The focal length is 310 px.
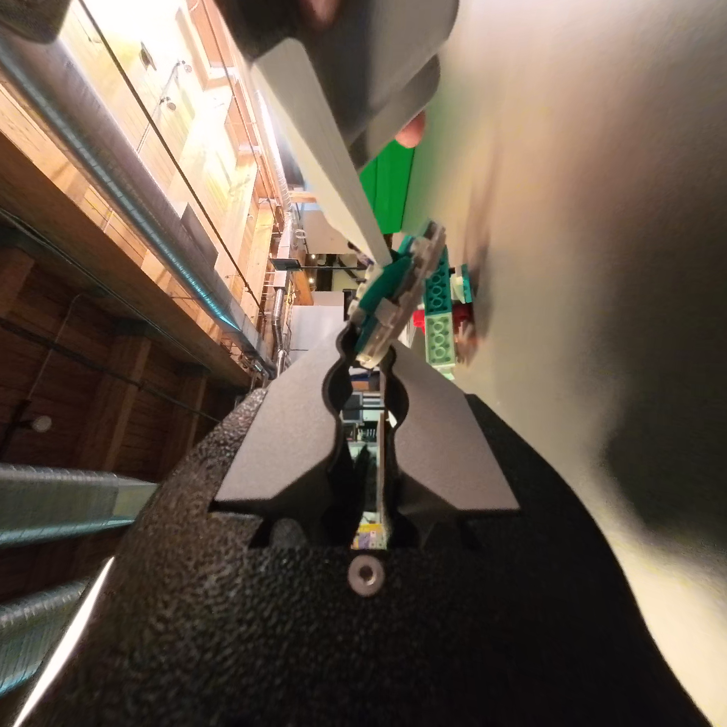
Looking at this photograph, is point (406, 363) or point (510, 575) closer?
point (510, 575)

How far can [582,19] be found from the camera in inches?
3.57

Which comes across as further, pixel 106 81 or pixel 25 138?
pixel 106 81

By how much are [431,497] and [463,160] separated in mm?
218

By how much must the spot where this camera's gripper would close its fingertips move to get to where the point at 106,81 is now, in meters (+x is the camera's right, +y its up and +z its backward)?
(-2.229, 2.434, -2.497)

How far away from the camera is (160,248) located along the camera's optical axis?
2.79 metres

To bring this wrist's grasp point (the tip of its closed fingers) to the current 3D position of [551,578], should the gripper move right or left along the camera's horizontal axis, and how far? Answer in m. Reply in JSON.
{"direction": "right", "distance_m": 0.032}

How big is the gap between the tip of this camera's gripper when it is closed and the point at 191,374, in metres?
4.84

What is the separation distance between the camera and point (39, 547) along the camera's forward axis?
241.0 centimetres

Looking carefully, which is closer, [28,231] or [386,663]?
[386,663]

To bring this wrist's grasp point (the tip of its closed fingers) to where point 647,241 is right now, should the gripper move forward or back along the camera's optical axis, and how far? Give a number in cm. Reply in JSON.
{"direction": "back", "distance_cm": 8.3}

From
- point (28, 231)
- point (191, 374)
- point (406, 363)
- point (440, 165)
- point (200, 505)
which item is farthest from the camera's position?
point (191, 374)

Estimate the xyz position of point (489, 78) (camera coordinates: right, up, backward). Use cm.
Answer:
(6.6, 15.1, -16.1)

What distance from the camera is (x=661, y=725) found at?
37 millimetres

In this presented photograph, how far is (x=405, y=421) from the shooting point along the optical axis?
84 mm

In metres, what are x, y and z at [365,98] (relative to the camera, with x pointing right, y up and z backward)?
(0.001, 0.078, -0.090)

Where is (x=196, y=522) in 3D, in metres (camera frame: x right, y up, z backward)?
(-0.033, -0.032, -0.061)

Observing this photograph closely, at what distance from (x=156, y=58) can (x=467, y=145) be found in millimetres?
5218

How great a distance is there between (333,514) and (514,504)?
40 mm

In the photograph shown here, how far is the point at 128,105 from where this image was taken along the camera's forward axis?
114.11 inches

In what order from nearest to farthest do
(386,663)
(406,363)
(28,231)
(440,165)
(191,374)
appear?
(386,663) → (406,363) → (440,165) → (28,231) → (191,374)

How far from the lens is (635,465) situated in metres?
0.07

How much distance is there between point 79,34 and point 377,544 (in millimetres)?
4129

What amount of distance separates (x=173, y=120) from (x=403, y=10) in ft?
17.56

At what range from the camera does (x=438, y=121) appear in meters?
0.28

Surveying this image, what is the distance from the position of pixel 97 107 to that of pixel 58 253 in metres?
1.02

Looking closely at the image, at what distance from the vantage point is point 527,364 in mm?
120
